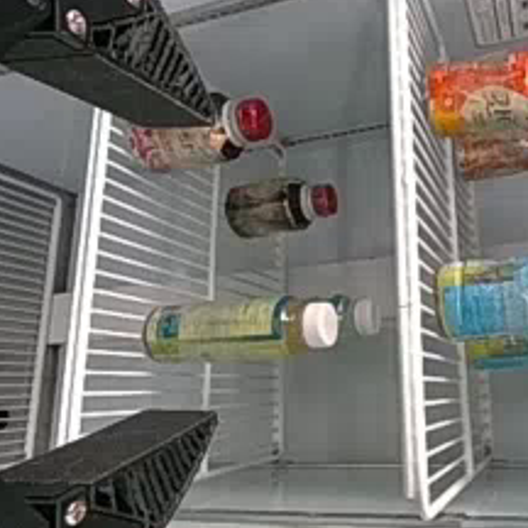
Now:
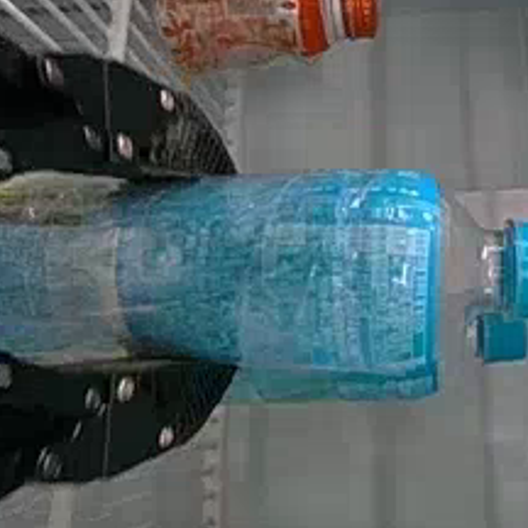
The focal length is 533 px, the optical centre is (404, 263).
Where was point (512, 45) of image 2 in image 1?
out of view
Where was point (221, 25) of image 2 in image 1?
[493, 160]
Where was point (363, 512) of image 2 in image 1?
out of view
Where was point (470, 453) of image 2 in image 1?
out of view
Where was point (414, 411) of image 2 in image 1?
out of view
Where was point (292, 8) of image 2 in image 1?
out of view
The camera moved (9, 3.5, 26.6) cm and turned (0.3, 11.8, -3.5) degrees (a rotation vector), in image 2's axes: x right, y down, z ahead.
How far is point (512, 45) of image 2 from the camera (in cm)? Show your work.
Same point in image 1: out of view, so can't triangulate
Depth by eye ≈ 47.9 cm
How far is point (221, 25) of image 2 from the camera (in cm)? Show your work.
Same point in image 1: (493, 160)
Lens distortion: small
Without the rotation = (493, 160) rotated by (-0.3, -11.8, 3.5) degrees = (388, 167)
Parallax in x = 388 - 221 = 167 px
Pixels from centre = 388 - 404 = -16 px
Depth = (focal length · move right - pixels from centre · move ahead) / parallax = (533 · 9 - (-16) · 26.6) / 167 = (4797 - (-425.6)) / 167 = 5222.6 / 167 = 31.3 cm
